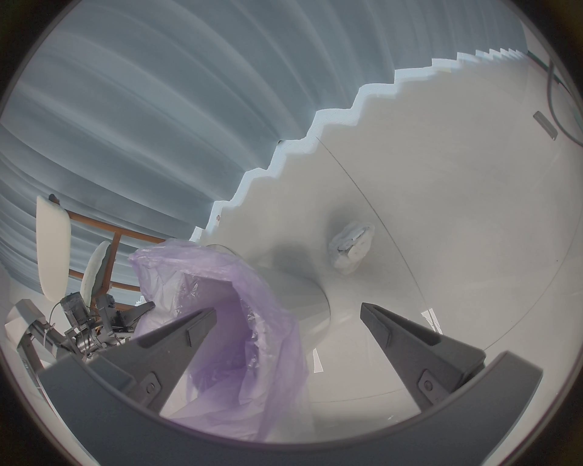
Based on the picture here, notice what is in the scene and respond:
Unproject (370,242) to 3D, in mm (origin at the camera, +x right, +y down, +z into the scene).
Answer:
(152, 17, 279)

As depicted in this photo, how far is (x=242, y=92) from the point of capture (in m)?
0.376

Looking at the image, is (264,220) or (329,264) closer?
(329,264)

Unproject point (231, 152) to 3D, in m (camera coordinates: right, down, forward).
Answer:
(-0.231, -0.313, 0.548)

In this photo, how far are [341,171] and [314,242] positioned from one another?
0.693 ft

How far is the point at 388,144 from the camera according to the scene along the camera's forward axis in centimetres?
34.0

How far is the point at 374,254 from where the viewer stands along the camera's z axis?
31.7cm

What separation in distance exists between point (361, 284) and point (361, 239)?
119 mm

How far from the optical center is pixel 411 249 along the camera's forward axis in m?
0.277

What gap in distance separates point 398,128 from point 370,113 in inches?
4.39

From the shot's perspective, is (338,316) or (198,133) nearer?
(338,316)

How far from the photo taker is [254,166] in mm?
615

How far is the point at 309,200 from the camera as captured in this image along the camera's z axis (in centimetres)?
43.9

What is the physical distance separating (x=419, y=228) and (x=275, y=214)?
15.37 inches

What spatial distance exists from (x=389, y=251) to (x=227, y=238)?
559mm

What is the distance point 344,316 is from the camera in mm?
310

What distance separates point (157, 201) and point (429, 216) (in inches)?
35.36

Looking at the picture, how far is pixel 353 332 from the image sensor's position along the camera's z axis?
28.9cm

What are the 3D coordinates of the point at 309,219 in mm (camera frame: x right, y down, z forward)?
(52, -37, 423)

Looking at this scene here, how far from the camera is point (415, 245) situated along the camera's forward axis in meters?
0.274

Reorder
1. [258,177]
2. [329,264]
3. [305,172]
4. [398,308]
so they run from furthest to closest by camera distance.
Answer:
[258,177], [305,172], [329,264], [398,308]

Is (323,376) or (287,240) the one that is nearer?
(323,376)

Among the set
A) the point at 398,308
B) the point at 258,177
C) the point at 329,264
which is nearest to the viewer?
the point at 398,308
